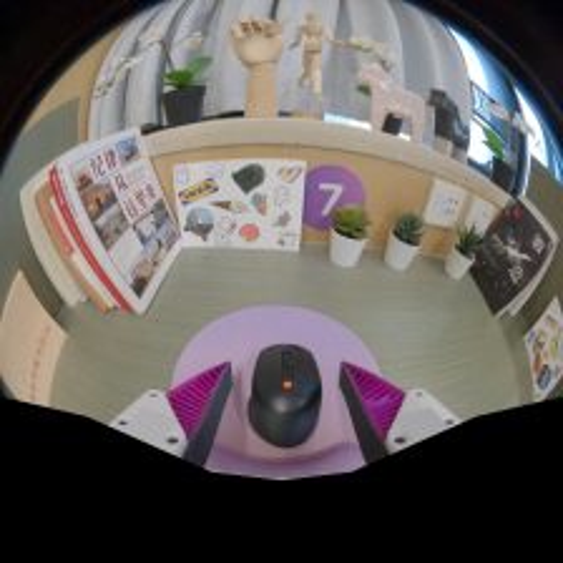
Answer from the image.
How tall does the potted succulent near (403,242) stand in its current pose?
As it sits, the potted succulent near (403,242) is 0.093 m tall.
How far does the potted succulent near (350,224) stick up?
In this pose, the height of the potted succulent near (350,224) is 0.091 m.
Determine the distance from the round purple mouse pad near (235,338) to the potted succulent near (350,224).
The vector from the round purple mouse pad near (235,338) to the potted succulent near (350,224) has a length of 0.224 m.
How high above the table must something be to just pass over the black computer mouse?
The top of the black computer mouse is 0.059 m above the table.
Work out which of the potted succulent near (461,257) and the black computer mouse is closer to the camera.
In the depth comparison of the potted succulent near (461,257) and the black computer mouse, the closer one is the black computer mouse.
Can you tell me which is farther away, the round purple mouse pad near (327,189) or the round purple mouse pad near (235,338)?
Measured from the camera, the farther of the round purple mouse pad near (327,189) and the round purple mouse pad near (235,338) is the round purple mouse pad near (327,189).
